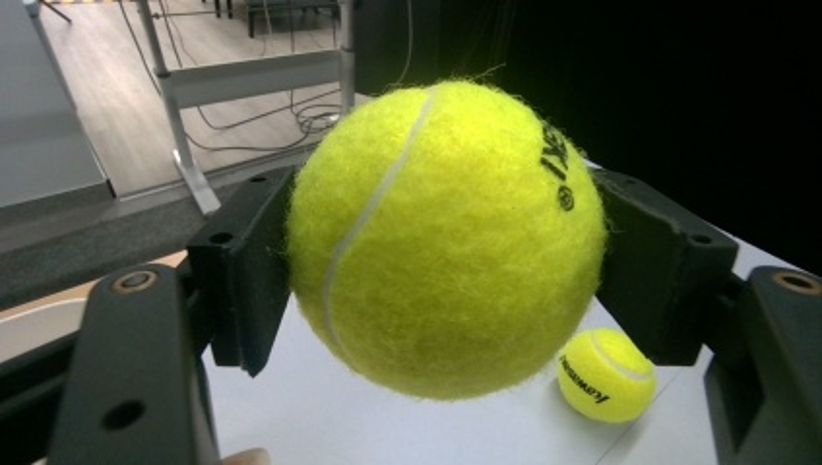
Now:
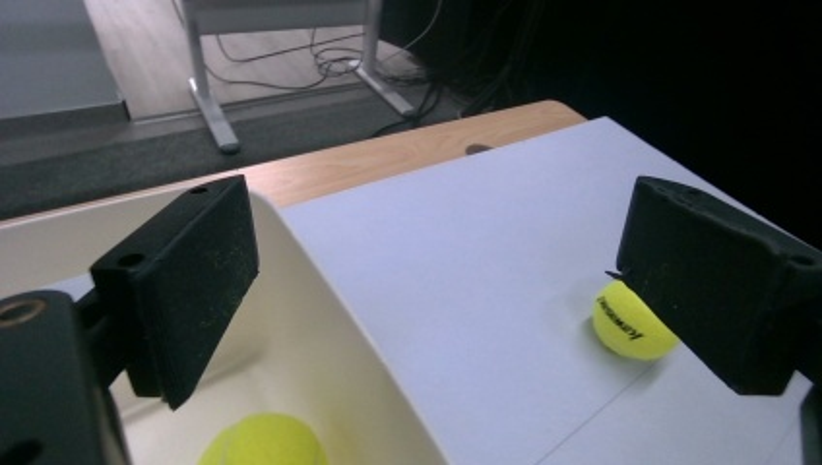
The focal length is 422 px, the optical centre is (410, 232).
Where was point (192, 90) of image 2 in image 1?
[177, 161]
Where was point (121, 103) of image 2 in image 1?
[105, 182]
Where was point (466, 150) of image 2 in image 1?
hidden
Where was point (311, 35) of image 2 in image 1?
[290, 96]
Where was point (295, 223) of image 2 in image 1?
hidden
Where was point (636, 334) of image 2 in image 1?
[602, 396]
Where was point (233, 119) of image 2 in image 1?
[217, 185]
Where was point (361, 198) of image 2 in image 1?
hidden
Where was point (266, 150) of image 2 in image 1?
hidden
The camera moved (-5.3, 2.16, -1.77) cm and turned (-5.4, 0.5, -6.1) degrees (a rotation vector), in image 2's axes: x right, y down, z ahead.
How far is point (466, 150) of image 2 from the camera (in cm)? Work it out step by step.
Same point in image 1: hidden, so can't triangulate
Depth ≈ 58.0 cm
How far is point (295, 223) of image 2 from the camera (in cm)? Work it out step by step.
Same point in image 1: hidden, so can't triangulate
Depth ≈ 39.6 cm
